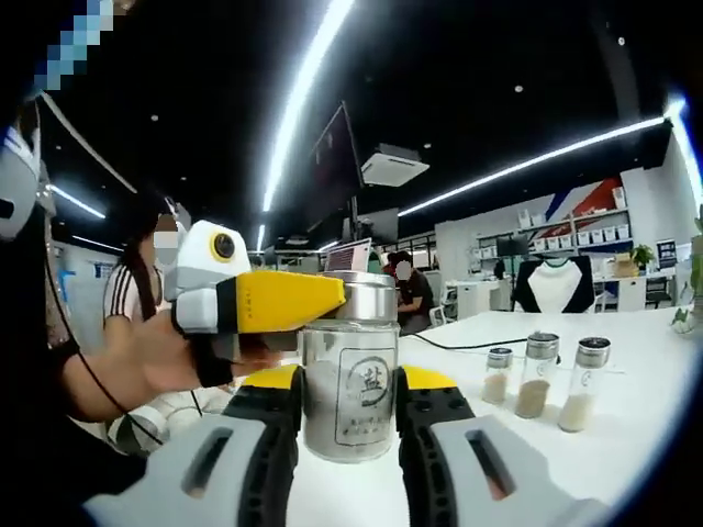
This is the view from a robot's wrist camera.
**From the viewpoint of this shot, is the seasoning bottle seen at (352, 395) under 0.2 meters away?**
Yes

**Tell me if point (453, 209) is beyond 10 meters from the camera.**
No

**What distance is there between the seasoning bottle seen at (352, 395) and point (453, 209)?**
Roughly 6.16 meters

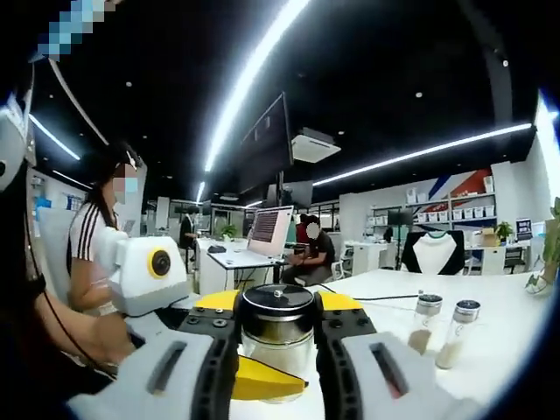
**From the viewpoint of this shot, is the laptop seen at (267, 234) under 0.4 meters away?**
No

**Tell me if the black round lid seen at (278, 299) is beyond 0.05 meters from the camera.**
Yes

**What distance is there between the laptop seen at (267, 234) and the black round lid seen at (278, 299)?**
Roughly 0.84 meters

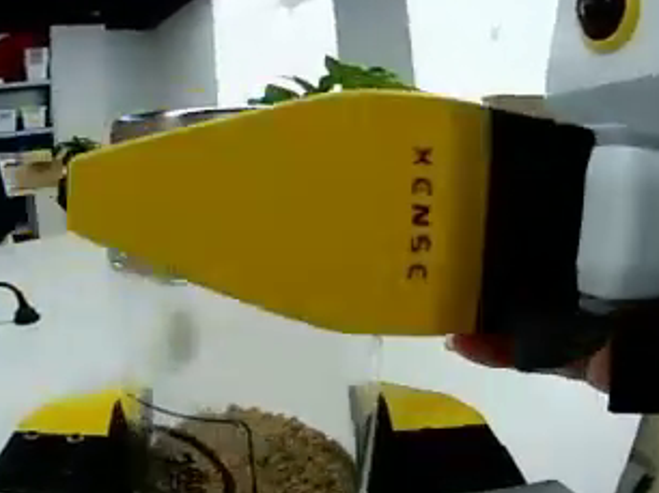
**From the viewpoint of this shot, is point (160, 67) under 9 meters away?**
Yes

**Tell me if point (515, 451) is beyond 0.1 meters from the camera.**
Yes

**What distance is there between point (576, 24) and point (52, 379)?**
Roughly 0.47 meters

